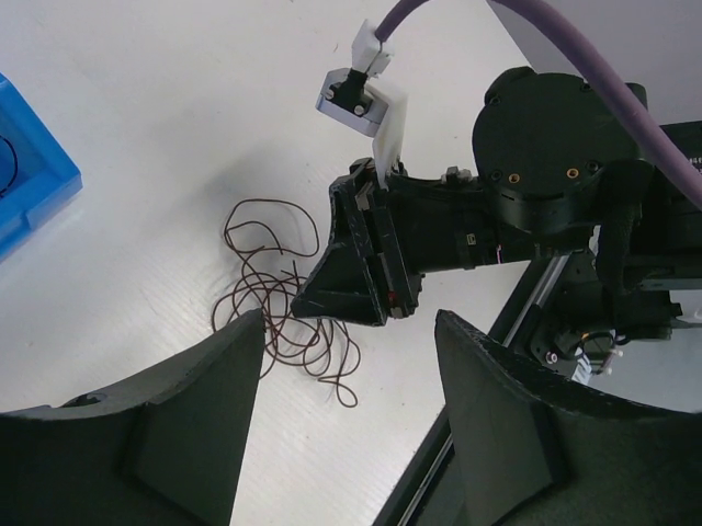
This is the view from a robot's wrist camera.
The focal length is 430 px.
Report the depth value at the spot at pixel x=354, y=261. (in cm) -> 28.4
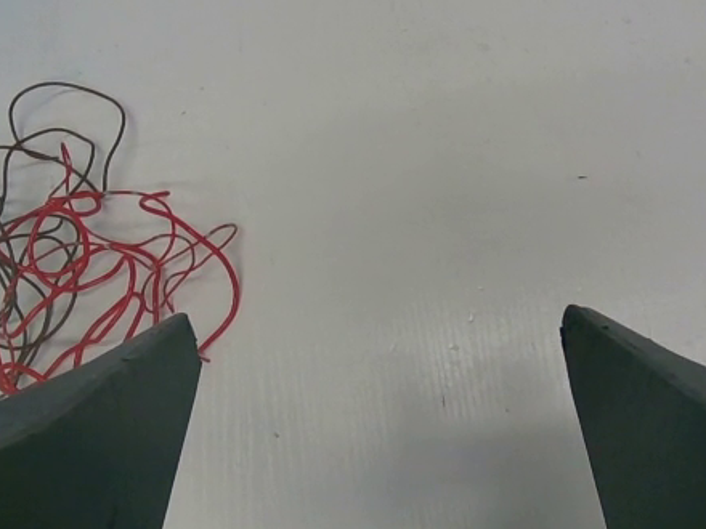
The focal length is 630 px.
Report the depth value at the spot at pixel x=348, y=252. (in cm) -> 30.5
